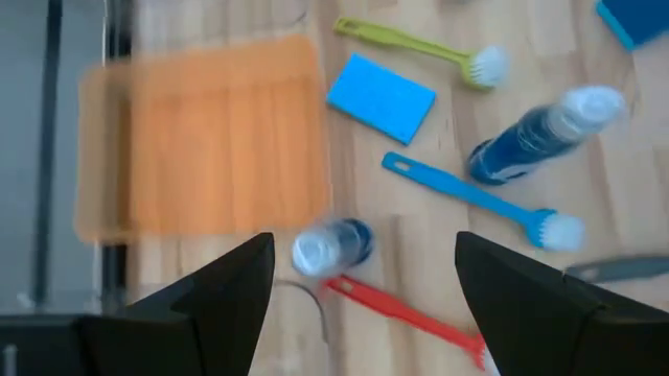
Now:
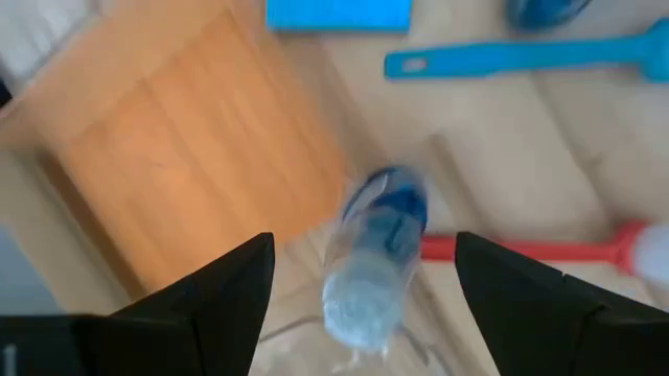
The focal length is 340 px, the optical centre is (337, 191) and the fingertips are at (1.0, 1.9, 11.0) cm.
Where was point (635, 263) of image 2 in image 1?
[484, 359]
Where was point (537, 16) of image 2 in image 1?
[479, 171]
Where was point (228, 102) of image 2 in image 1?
[274, 129]
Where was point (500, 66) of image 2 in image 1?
[452, 192]
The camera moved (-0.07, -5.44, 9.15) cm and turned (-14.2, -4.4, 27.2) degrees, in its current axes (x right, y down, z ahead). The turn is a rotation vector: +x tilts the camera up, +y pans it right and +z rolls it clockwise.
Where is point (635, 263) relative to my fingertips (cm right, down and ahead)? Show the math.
Match in image 1: (484, 359)
Lens distortion: small
Without the rotation = (484, 359) rotated by (14.2, 4.4, -27.2) degrees = (546, 184)
Disparity in x = 546 - 635 = -89 px
Pixels from centre = 546 - 337 = 209 px
Depth = (focal length · move right - pixels from centre · move ahead) / disparity = (340 · (-0.07) - 209 · 9.15) / (-89) = (-23.8 - 1912.35) / (-89) = -1936.15 / (-89) = 21.8 cm
Right of the camera ≈ 19.4 cm
Down from the camera ≈ 4.7 cm
Offset = (right, down, depth) - fingertips = (19.4, 4.7, 21.8) - (1.0, 1.9, 11.0) = (18.4, 2.8, 10.8) cm
Between the fingers? no
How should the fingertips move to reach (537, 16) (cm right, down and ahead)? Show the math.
Match in image 1: (479, 171)
Lens distortion: small
Without the rotation = (479, 171) rotated by (14.2, 4.4, -27.2) degrees = (473, 6)
Disparity in x = 473 - 537 = -64 px
Pixels from centre = 473 - 337 = 136 px
Depth = (focal length · move right - pixels from centre · move ahead) / disparity = (340 · (-0.07) - 136 · 9.15) / (-64) = (-23.8 - 1244.4) / (-64) = -1268.2 / (-64) = 19.8 cm
Right of the camera ≈ 11.9 cm
Down from the camera ≈ -10.4 cm
Offset = (right, down, depth) - fingertips = (11.9, -10.4, 19.8) - (1.0, 1.9, 11.0) = (10.9, -12.3, 8.8) cm
Between the fingers? no
